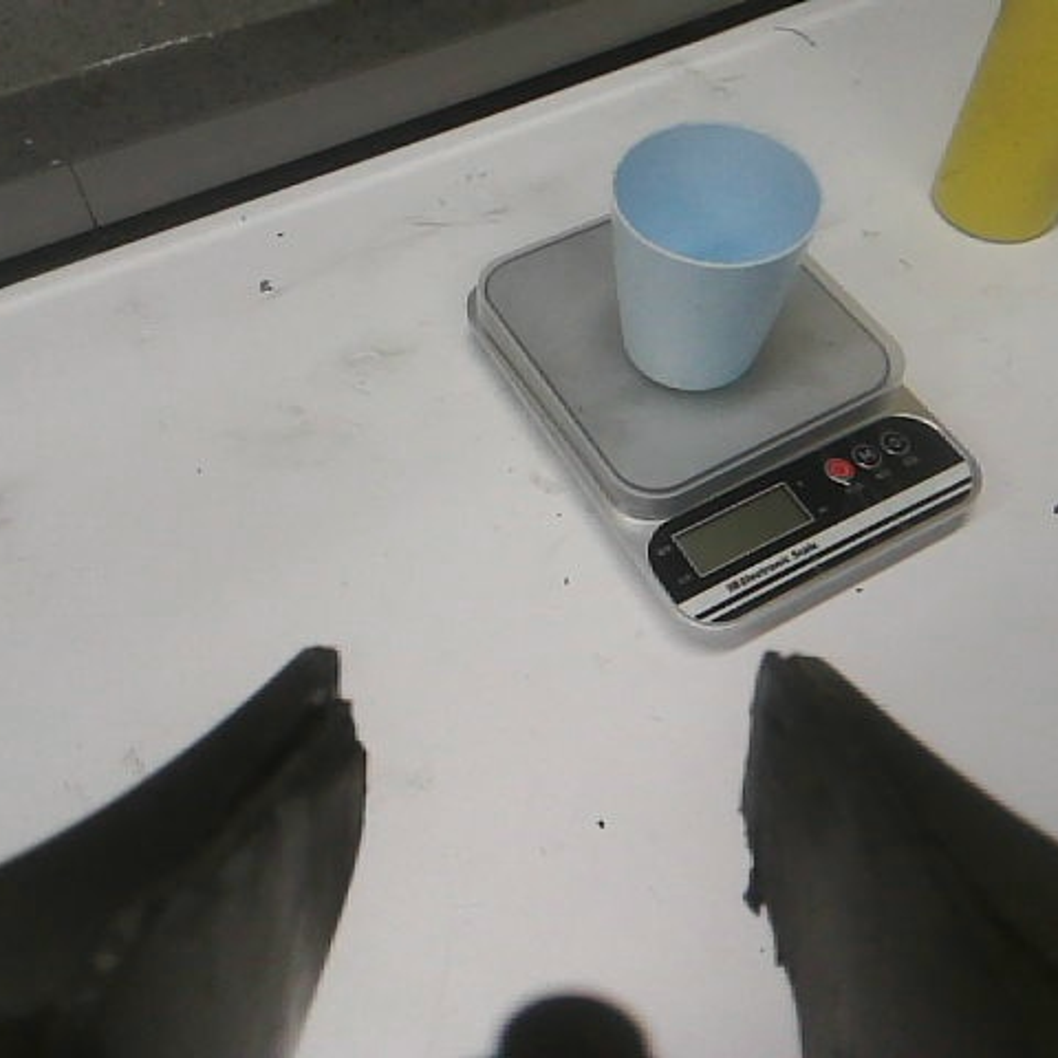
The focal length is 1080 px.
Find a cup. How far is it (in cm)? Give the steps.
Pixel: (713, 199)
Endpoints: (717, 124), (717, 386)
Span in the image = 386 - 124 = 262 px
Real span ≈ 9.9 cm
Depth = focal length · real span / span in the image = 1080 · 9.9 / 262 = 40.8 cm
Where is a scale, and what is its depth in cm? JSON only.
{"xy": [757, 494], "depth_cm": 42.9}
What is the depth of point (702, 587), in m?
0.41
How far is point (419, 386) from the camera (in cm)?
48.7
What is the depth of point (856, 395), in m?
0.44
